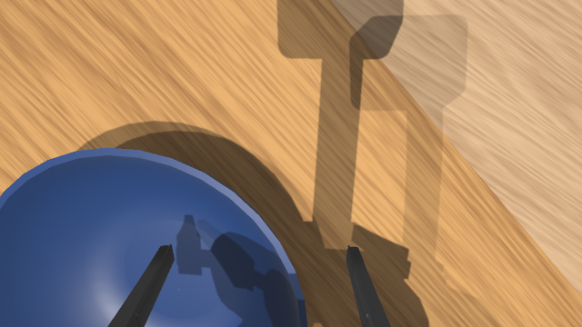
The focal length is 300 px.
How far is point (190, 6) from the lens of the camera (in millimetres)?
142

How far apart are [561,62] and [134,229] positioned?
0.23 metres

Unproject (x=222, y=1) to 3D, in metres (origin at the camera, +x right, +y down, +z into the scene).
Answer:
(-0.033, -0.077, 0.140)

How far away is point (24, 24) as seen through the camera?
152mm

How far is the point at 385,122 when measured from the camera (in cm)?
14.4

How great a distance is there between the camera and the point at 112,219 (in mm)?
162

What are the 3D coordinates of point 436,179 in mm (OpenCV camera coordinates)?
(72, 8, 147)

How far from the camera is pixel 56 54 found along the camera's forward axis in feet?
0.50

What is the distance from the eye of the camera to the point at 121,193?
0.15 m

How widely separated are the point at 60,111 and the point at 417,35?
0.614 feet

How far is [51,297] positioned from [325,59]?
0.19 meters

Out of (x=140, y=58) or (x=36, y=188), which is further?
(x=140, y=58)

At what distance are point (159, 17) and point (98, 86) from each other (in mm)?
49

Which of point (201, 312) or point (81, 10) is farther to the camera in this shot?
point (201, 312)

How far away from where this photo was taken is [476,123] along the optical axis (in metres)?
0.14

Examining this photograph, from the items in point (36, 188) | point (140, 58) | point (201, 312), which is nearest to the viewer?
point (36, 188)

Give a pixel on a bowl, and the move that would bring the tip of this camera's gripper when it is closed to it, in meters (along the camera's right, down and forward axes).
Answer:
(114, 232), offset (-0.085, -0.002, 0.030)

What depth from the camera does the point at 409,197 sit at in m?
0.15
